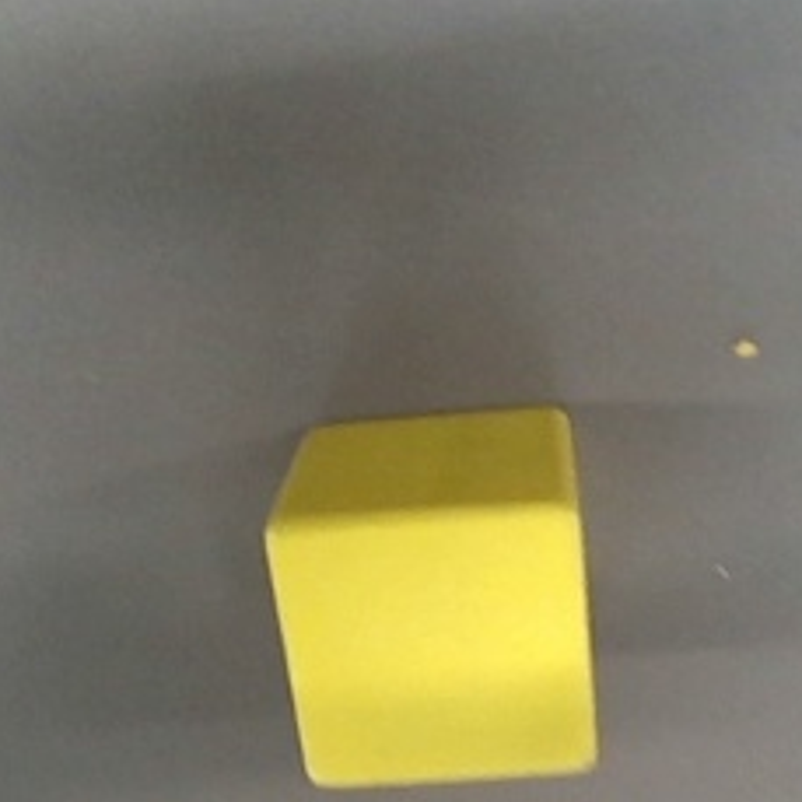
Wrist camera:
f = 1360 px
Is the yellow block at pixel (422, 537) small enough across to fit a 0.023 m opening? Nope.
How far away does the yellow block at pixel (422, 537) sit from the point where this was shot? 0.213 m.
